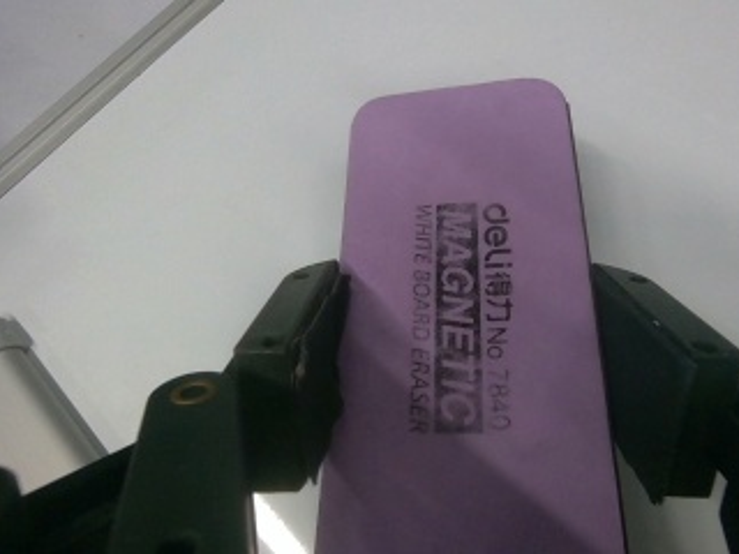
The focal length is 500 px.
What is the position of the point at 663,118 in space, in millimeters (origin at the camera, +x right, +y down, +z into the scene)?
(81, -44, 131)

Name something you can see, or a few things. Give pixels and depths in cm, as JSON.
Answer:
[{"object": "purple foam", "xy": [479, 347], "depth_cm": 7.9}]

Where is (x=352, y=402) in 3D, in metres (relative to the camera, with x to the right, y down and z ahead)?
(-0.003, 0.020, 0.082)

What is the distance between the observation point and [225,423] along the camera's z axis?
0.199ft

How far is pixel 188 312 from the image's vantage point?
0.487 feet

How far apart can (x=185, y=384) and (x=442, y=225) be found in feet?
0.159

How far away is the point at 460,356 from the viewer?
3.12 inches

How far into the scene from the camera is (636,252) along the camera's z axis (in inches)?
4.69

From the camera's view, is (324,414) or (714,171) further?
(714,171)

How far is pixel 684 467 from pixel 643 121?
102 mm

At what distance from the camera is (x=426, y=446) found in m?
0.076

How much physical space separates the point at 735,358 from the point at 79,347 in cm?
16.2

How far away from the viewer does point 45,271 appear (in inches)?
6.71

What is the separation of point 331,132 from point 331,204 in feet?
0.087

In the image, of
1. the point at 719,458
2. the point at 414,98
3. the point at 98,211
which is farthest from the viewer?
the point at 98,211

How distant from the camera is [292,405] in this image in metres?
0.070

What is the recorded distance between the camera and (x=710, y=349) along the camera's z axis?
6.2cm

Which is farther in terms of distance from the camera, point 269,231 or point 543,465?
point 269,231
